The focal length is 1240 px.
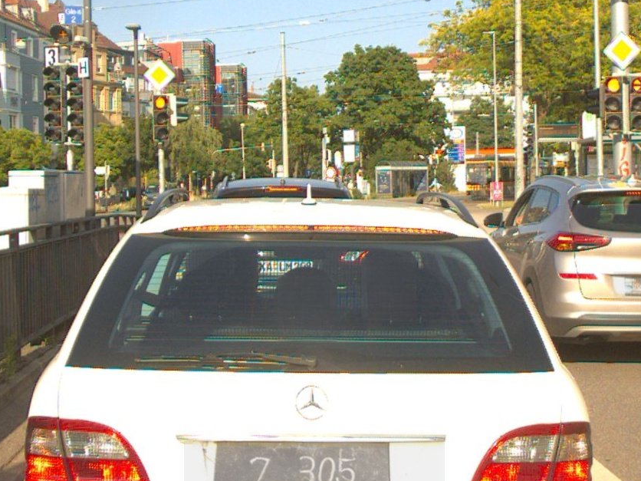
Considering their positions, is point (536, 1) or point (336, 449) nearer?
point (336, 449)

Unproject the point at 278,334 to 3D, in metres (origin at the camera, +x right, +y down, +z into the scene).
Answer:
(-0.11, 0.24, 3.31)

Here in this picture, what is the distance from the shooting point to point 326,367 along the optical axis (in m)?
3.29

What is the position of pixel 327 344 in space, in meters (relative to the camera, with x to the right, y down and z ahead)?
(0.02, 0.27, 3.34)

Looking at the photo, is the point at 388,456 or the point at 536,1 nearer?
the point at 388,456

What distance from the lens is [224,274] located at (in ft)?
11.8

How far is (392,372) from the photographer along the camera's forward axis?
3.38 meters

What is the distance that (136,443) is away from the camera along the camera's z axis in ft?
10.8

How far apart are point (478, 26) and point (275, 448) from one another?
6623 centimetres

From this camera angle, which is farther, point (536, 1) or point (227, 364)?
point (536, 1)

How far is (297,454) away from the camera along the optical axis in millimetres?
3361

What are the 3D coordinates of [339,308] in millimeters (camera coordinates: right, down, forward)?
(50, 176, 3364)

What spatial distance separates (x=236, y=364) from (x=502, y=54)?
224 ft

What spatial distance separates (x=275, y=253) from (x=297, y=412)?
0.60 metres

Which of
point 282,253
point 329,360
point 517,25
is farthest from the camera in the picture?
point 517,25

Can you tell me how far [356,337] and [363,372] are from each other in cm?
18

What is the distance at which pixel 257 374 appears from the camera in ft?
10.7

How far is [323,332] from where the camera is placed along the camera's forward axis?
3.54 m

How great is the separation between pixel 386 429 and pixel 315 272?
1.95 ft

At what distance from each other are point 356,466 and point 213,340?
618 mm

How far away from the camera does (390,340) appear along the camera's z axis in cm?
340

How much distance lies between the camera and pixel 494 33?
63702mm

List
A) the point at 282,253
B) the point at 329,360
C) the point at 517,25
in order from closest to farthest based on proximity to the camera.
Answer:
the point at 329,360 < the point at 282,253 < the point at 517,25
